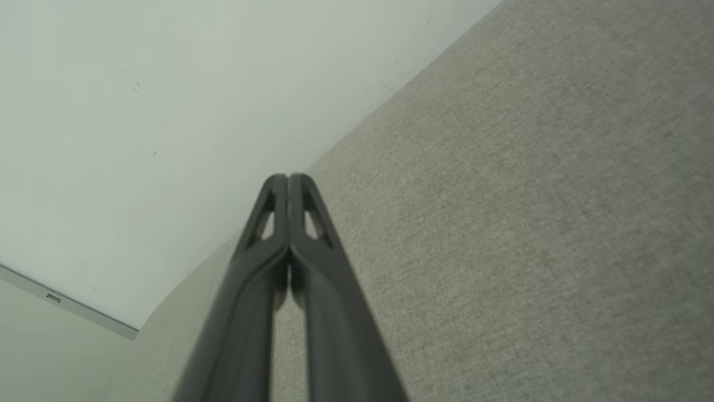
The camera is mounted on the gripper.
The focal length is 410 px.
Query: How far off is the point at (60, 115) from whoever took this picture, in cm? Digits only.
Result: 65.4
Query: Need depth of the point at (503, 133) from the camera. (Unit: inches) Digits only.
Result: 11.4
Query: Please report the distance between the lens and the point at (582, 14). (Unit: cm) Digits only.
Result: 29.9
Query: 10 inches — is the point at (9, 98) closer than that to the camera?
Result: no
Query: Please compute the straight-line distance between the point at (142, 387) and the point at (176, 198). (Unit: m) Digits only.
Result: 0.361
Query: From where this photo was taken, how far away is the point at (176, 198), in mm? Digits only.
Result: 784
